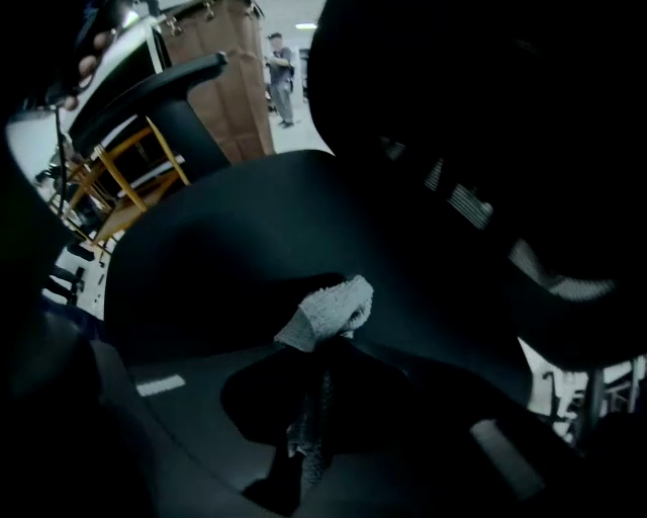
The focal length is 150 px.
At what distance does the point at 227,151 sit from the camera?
1.707 feet

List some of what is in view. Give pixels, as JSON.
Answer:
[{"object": "cloth", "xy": [329, 309]}, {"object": "distant person", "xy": [280, 72]}]

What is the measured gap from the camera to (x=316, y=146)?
162.7 centimetres

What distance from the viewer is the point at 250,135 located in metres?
0.49
